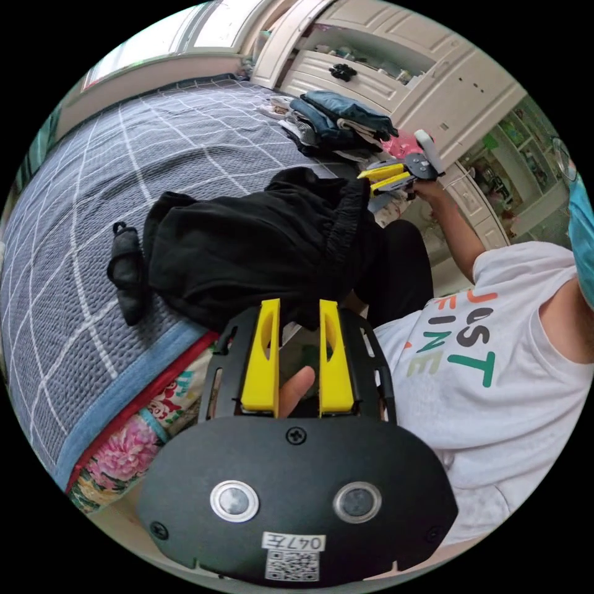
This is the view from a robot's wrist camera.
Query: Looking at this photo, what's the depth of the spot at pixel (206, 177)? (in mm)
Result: The camera is 307 mm from the spot at pixel (206, 177).
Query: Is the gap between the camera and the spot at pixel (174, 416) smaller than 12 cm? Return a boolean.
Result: false
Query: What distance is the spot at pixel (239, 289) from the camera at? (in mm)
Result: The spot at pixel (239, 289) sits about 206 mm away.
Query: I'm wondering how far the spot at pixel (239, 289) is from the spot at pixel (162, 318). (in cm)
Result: It's about 11.8 cm.
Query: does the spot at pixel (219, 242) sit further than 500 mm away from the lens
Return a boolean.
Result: false
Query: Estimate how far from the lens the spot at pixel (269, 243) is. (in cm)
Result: Depth: 23.4 cm.
